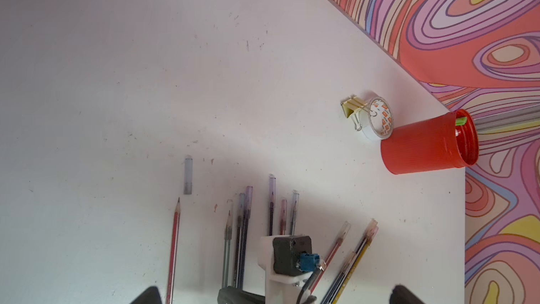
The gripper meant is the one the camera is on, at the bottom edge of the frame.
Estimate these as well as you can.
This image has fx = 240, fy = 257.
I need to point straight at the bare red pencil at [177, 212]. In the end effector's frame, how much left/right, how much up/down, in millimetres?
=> Shift 130 mm left and 108 mm down.
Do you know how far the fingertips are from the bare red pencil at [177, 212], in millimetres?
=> Close to 258 mm.
